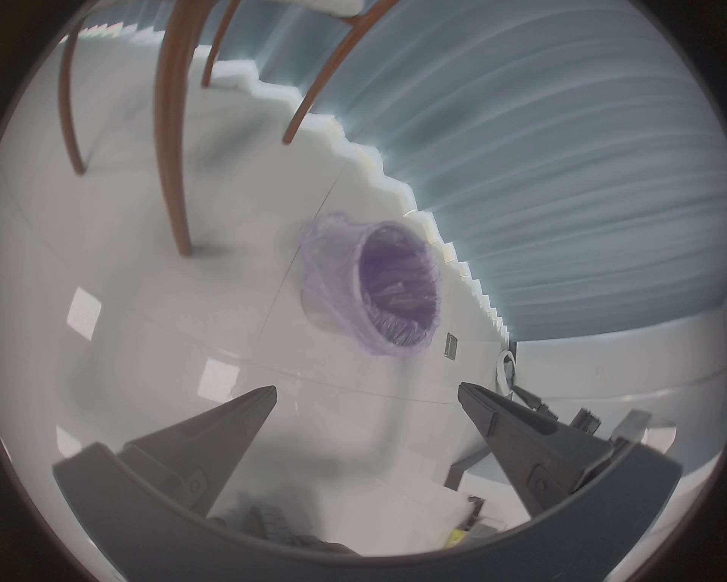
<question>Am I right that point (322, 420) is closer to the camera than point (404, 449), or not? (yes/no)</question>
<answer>Yes.</answer>
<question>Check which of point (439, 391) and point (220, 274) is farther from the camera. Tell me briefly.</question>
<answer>In this photo, of point (439, 391) and point (220, 274), the more distant one is point (439, 391).</answer>
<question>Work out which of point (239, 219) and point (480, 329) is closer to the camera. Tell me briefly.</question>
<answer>Looking at point (239, 219) and point (480, 329), what sits nearer the lens is point (239, 219).</answer>
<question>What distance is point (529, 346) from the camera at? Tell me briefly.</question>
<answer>In this image, the depth of point (529, 346) is roughly 1560 millimetres.</answer>
